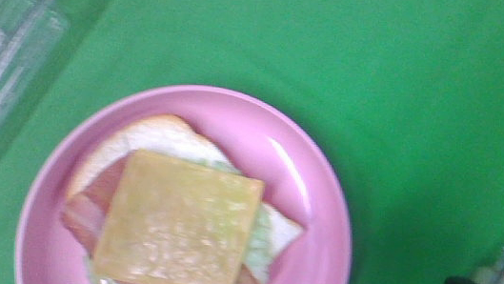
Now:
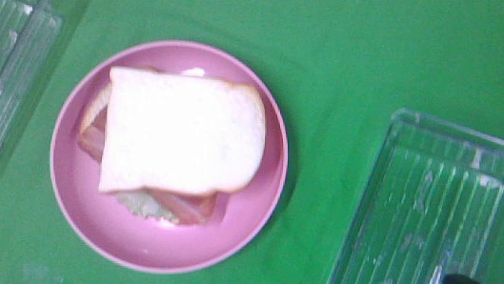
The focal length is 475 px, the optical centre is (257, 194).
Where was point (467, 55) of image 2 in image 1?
out of view
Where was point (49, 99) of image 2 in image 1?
[28, 138]
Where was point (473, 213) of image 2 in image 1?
out of view
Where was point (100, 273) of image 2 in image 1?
out of view
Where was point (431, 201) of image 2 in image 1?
out of view
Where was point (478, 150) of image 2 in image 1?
out of view
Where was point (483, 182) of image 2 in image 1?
out of view
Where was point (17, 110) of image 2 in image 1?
out of view
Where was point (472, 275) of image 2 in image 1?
out of view
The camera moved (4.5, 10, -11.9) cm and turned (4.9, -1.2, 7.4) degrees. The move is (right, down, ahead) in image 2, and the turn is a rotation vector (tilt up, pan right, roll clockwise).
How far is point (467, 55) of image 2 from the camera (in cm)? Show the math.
In image 1: out of view, so can't triangulate
Depth ≈ 44.1 cm
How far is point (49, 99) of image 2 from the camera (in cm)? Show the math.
In image 1: (28, 138)
Lens distortion: small
Corrected for the turn = (28, 138) rotated by (-4.9, 1.2, -7.4) degrees = (38, 208)
Shift in y = 208 - 99 = 109 px
Pixels from centre = 208 - 194 = 14 px
Depth = (focal length × move down - pixels from centre × move ahead) / shift = (475 × 10 - 14 × (-11.9)) / 109 = (4750 - (-166.6)) / 109 = 4916.6 / 109 = 45.1 cm
